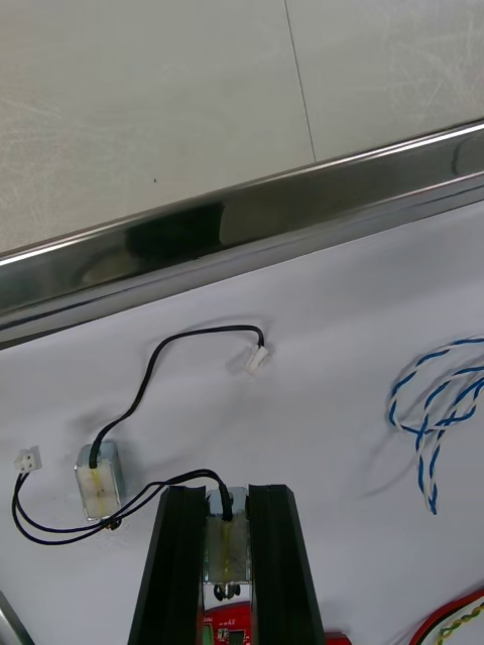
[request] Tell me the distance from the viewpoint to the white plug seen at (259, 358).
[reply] 12.3 centimetres
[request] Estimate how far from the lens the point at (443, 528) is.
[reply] 15.5 centimetres
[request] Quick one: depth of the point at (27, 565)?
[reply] 13.2 centimetres
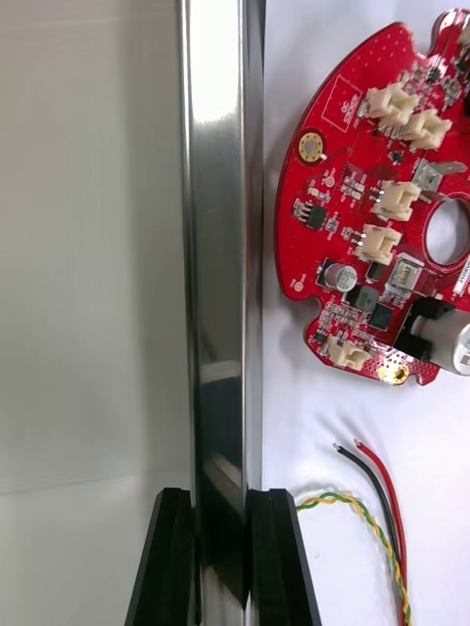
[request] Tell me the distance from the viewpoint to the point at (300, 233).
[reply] 9.8 centimetres
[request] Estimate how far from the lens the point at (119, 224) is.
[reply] 9.5 centimetres
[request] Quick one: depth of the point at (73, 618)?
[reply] 11.9 centimetres
